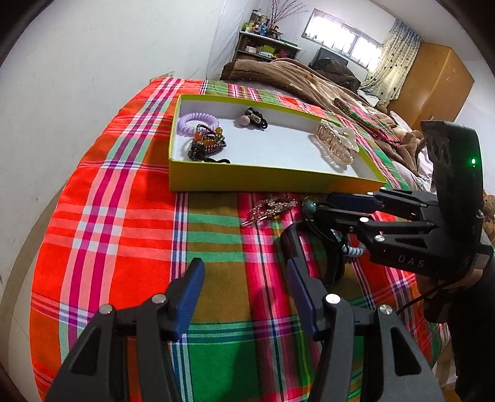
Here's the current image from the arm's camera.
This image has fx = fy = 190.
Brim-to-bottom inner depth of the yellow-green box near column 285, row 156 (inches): 1.2 inches
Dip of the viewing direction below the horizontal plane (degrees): 48 deg
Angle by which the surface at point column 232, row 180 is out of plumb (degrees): 1 deg
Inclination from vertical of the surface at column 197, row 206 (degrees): 90 deg
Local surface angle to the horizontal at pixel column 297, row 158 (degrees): 2 deg
